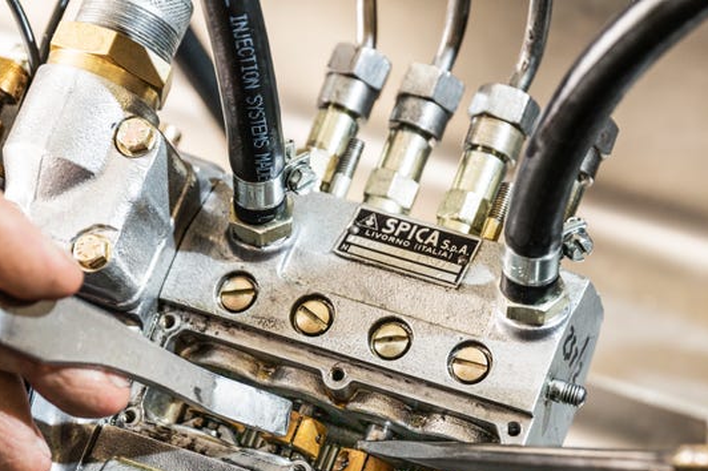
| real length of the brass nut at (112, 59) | 1.4 in. |
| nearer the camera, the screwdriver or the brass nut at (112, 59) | The screwdriver. |
